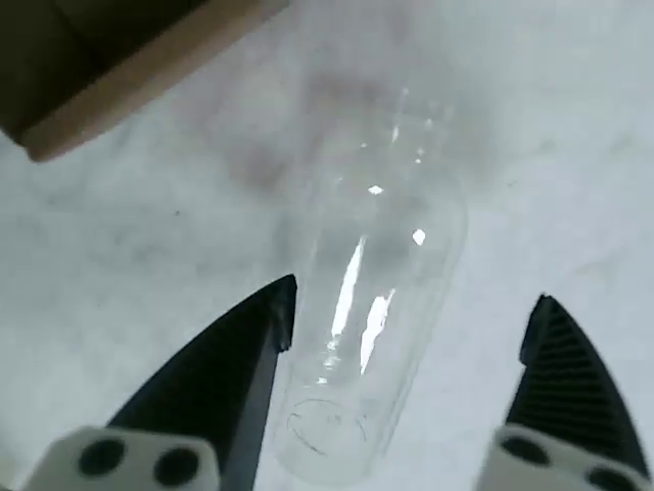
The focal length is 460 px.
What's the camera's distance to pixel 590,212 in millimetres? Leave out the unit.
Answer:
172
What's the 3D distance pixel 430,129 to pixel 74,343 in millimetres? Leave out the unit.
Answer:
156
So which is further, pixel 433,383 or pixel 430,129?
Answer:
pixel 433,383
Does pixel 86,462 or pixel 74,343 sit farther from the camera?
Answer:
pixel 74,343
